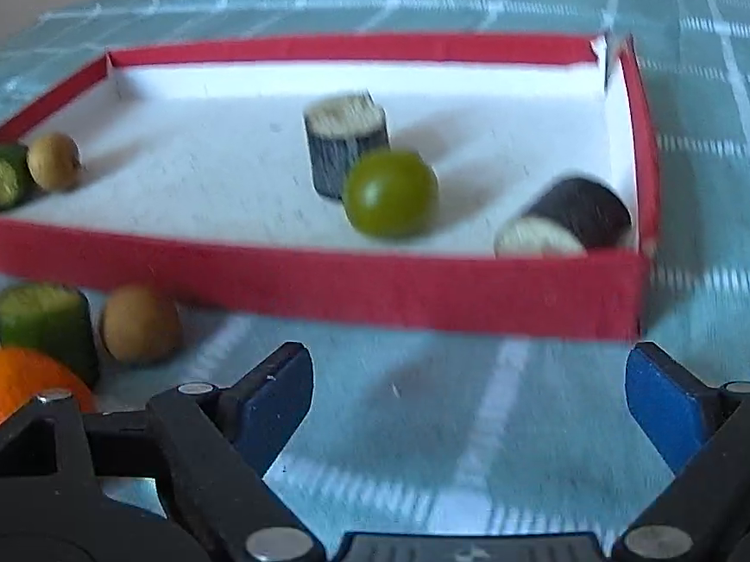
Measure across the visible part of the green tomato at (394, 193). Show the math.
True size ≈ 3.4 cm
Edge pixels: (343, 193), (438, 193)
Apparent size = 438 - 343 = 95 px
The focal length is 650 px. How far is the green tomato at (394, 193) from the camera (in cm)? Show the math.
Depth = focal length · true size / apparent size = 650 · 3.4 / 95 = 23.3 cm
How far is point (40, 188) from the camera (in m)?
0.280
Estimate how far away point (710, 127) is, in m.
0.318
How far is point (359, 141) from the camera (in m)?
0.253
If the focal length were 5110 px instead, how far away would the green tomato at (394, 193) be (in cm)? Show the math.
Depth = focal length · true size / apparent size = 5110 · 3.4 / 95 = 182.9 cm
